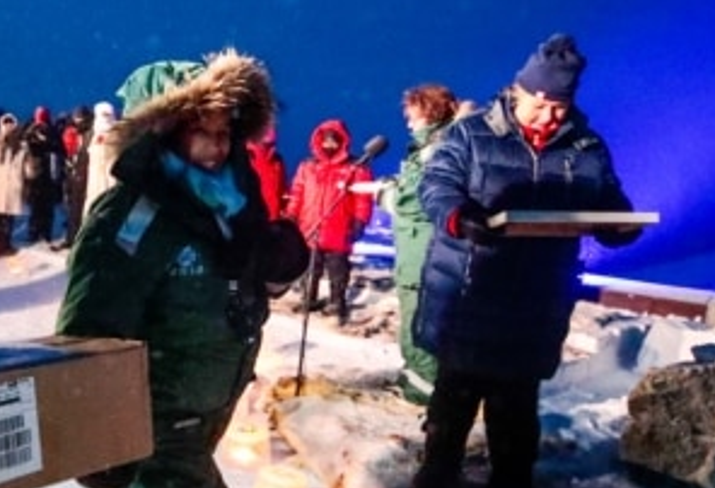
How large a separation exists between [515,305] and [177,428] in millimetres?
2042

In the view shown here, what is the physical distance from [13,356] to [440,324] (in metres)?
2.66

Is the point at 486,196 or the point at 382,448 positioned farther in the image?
the point at 382,448

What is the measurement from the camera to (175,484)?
2310 millimetres

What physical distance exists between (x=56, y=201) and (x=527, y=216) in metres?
11.6

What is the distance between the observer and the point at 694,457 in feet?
15.1

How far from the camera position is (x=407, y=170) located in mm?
6256

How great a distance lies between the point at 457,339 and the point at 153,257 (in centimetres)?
198

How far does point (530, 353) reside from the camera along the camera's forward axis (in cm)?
383

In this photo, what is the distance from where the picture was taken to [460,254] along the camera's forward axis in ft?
13.0

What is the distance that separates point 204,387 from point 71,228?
35.0ft

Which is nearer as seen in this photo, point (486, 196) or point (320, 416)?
point (486, 196)

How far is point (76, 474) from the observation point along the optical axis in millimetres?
1600

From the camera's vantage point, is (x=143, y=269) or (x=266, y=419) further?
(x=266, y=419)

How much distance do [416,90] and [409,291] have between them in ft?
5.22

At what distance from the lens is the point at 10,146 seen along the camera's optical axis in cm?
1199

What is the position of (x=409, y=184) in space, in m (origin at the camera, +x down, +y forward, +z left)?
(-0.47, 6.18, -0.37)

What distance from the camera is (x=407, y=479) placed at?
4140 millimetres

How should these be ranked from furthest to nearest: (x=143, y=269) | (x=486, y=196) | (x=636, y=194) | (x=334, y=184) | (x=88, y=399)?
1. (x=636, y=194)
2. (x=334, y=184)
3. (x=486, y=196)
4. (x=143, y=269)
5. (x=88, y=399)

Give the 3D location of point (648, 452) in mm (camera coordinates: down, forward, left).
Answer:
(1221, 4675, -1625)

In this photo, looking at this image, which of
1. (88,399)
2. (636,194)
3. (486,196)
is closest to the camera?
(88,399)

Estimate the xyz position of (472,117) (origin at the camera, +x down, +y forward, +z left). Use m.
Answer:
(-0.63, 3.96, -0.54)

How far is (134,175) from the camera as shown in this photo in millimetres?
2313
